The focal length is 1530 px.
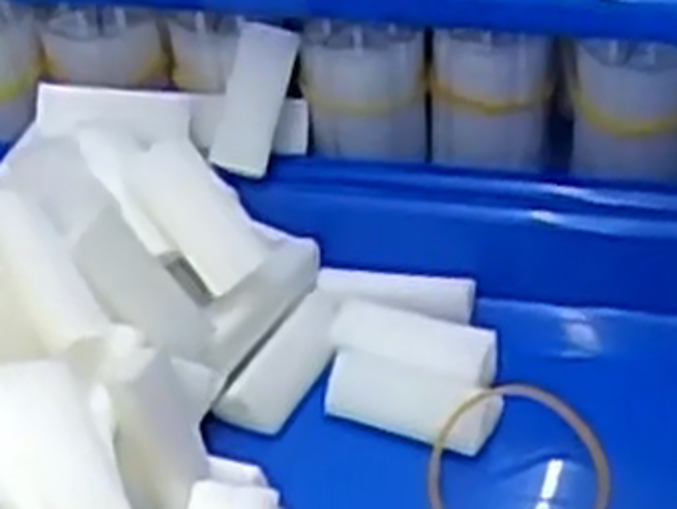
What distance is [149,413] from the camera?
1.237ft

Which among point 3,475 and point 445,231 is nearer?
point 3,475

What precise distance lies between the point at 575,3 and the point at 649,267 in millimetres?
80

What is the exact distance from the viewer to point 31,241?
0.393 metres

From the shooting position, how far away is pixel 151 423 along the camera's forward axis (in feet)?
1.240

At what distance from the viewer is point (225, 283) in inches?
16.58

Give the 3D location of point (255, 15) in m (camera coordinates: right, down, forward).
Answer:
(-0.025, -0.072, 0.459)

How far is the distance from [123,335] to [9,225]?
1.59 inches

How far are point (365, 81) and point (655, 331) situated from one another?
116mm

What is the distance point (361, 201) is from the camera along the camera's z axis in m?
0.462

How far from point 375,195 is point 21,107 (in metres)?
0.124

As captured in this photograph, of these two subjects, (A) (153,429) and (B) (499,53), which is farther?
(B) (499,53)

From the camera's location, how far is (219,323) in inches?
16.58

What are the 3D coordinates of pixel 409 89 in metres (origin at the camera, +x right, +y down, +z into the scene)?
(0.022, -0.051, 0.475)

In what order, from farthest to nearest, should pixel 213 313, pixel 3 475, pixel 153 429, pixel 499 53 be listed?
1. pixel 499 53
2. pixel 213 313
3. pixel 153 429
4. pixel 3 475

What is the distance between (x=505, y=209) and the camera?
17.91 inches

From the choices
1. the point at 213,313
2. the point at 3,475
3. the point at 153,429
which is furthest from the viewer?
the point at 213,313

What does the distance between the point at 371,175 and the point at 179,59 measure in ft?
0.246

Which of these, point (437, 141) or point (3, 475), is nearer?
point (3, 475)

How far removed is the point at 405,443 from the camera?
1.387 ft

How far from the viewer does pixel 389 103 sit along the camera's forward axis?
477mm

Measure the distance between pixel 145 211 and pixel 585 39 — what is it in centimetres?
13.9

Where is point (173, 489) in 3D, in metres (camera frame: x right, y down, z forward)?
(-0.040, 0.057, 0.381)
